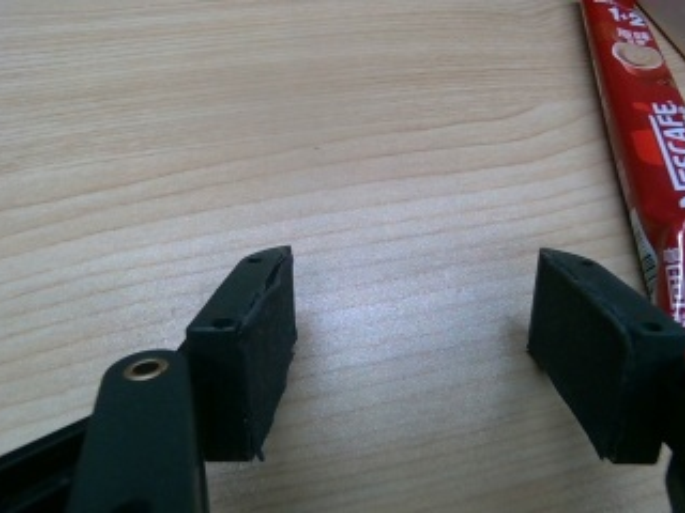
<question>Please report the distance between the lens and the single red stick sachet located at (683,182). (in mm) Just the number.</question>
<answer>106</answer>
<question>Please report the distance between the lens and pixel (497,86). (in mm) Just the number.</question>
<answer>151</answer>
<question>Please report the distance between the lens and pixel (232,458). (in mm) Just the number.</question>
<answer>74</answer>
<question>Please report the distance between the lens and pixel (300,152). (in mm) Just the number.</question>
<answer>140</answer>
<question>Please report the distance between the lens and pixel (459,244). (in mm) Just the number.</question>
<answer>121</answer>
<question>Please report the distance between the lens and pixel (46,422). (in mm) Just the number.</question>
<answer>104</answer>
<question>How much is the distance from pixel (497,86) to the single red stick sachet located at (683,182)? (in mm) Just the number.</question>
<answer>66</answer>
